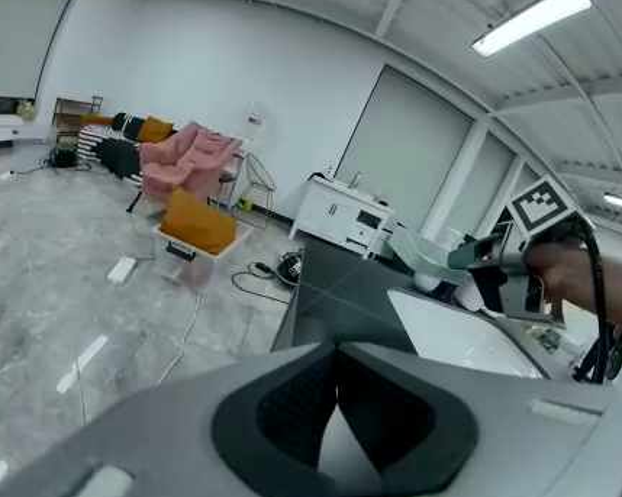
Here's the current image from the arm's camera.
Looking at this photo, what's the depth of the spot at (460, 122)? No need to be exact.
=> The camera sees the spot at (460, 122) at a depth of 101 inches.
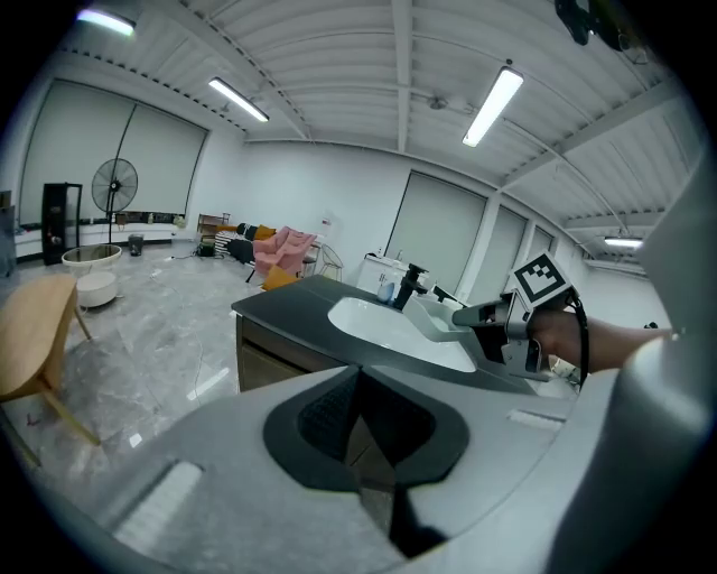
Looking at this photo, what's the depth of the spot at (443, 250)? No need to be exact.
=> The camera sees the spot at (443, 250) at a depth of 118 inches.
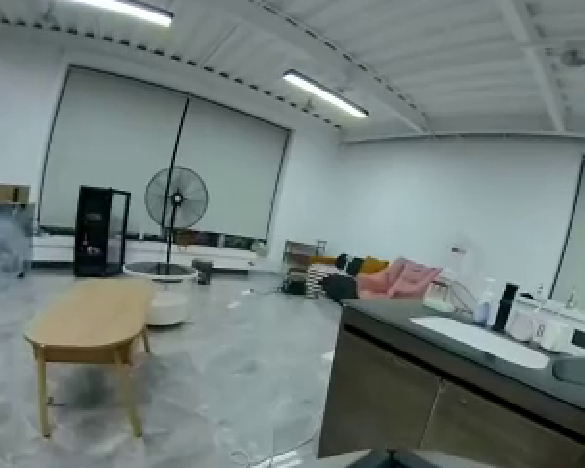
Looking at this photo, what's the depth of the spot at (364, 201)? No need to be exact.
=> The camera sees the spot at (364, 201) at a depth of 195 inches.
